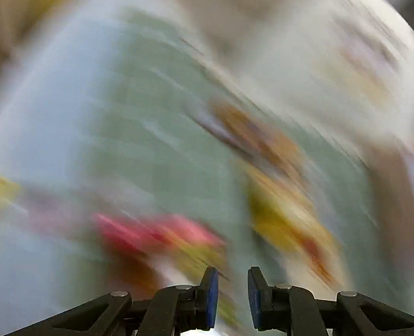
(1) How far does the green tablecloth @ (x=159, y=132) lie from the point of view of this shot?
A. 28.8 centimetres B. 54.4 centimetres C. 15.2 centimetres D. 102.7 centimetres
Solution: A.
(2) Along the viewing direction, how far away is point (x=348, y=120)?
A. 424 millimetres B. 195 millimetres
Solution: A.
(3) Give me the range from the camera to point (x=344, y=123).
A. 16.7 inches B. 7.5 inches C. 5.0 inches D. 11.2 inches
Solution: A.
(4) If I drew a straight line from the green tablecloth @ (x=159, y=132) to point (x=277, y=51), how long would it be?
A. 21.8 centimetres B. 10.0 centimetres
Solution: A.
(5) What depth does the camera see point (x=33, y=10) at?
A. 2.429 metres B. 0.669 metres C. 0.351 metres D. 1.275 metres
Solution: B.
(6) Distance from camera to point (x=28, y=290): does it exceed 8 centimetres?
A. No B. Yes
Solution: B.
